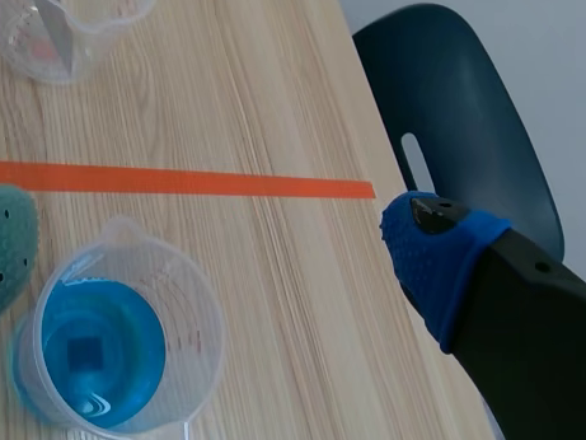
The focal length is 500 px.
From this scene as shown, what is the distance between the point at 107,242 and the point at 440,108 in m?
0.566

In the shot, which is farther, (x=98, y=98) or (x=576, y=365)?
(x=98, y=98)

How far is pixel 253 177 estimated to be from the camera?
428mm

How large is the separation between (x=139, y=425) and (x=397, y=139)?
56.3cm

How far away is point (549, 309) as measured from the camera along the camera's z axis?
0.254 ft

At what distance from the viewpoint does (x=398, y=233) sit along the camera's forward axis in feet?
0.384

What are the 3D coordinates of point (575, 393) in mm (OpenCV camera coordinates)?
(40, 25, 75)

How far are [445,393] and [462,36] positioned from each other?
47.6 cm

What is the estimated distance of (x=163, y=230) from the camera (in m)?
0.352

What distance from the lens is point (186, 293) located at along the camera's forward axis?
0.262m

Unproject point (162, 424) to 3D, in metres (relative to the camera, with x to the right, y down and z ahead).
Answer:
(-0.060, 0.094, 0.228)

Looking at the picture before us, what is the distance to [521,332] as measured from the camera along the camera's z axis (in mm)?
84

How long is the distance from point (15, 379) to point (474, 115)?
2.033ft

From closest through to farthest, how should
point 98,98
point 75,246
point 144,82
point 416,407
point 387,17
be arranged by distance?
point 75,246 → point 98,98 → point 144,82 → point 416,407 → point 387,17

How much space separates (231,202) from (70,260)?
190mm

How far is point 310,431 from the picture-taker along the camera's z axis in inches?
14.76

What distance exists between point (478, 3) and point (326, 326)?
2.706 feet

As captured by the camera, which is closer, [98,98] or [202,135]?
[98,98]

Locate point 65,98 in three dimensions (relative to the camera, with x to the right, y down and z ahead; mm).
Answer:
(-161, -86, 337)

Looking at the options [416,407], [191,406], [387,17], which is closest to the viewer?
[191,406]

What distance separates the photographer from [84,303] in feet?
0.890

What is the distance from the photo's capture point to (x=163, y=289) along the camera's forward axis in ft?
0.878

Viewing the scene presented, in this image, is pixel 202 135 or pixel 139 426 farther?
pixel 202 135
